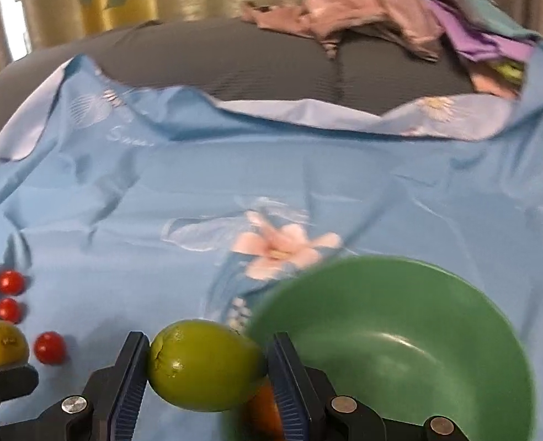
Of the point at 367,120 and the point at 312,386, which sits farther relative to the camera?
the point at 367,120

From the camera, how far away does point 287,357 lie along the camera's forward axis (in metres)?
0.098

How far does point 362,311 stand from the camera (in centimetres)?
25.9

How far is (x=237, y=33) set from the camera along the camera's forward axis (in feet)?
1.838

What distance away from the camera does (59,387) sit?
0.218m

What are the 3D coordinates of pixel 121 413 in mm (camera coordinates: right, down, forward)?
(-36, 48, 68)

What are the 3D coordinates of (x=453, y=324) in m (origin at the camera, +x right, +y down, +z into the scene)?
(0.146, 0.076, 0.231)

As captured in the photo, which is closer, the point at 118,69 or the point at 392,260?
the point at 392,260

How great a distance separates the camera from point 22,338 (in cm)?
12.0

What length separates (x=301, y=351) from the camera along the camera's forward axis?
250 mm

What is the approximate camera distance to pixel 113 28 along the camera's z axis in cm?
82.5

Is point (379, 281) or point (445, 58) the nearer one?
point (379, 281)

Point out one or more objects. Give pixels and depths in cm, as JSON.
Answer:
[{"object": "smaller green mango", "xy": [204, 365], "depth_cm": 9.6}]

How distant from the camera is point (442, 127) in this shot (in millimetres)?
507

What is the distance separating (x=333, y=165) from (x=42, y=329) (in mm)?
432

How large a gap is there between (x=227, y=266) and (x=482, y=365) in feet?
0.781

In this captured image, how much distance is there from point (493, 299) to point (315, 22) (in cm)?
51.5

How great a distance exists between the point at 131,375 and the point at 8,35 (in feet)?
3.983
